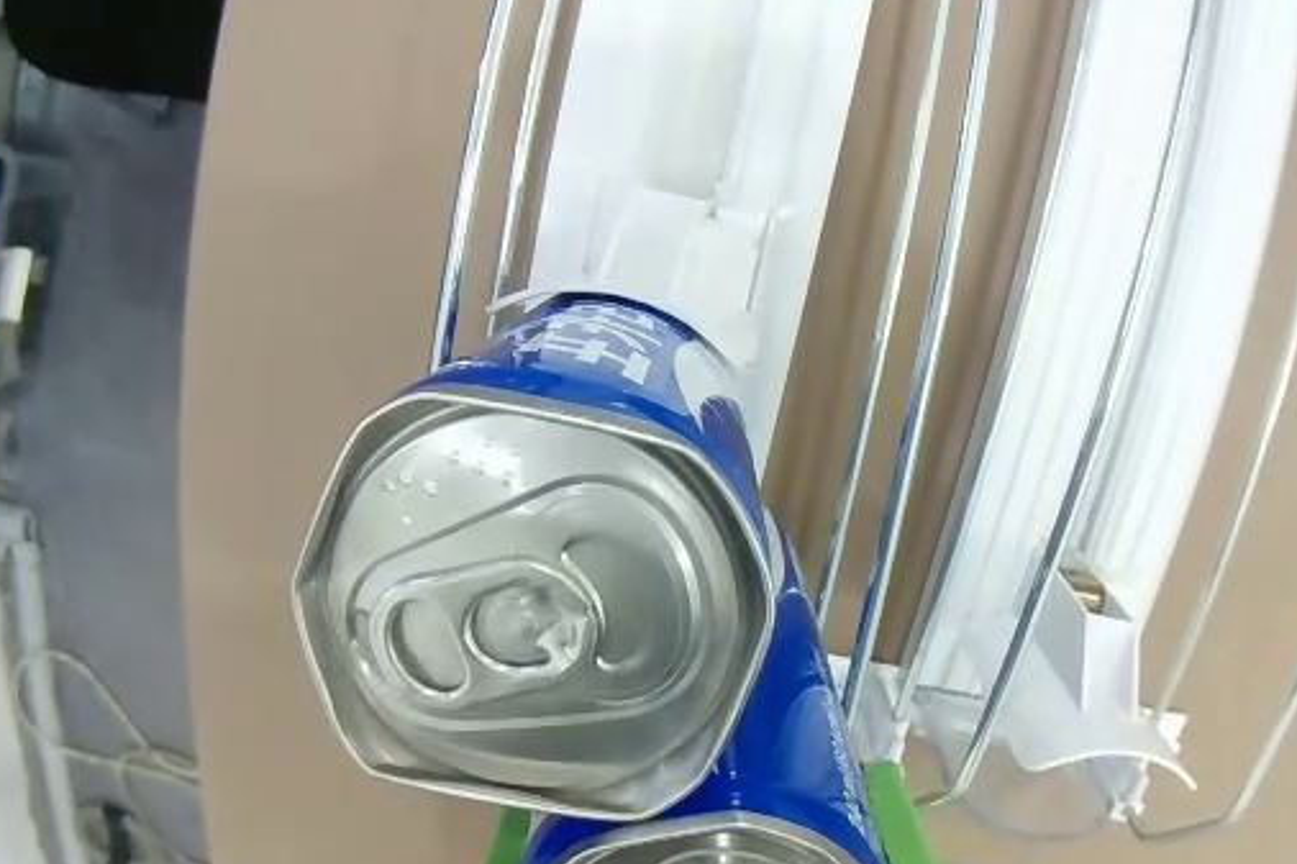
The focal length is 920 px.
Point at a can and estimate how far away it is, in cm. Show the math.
Pixel: (536, 578)
Opposite edges: (321, 506), (772, 588)
Apparent size = √((772 - 321)² + (588 - 506)²) = 458 px
Physical size ≈ 4.7 cm
Distance from the camera = focal length · physical size / apparent size = 920 · 4.7 / 458 = 9.4 cm
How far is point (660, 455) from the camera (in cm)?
8.8
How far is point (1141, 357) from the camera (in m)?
0.213
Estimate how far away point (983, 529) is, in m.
0.232
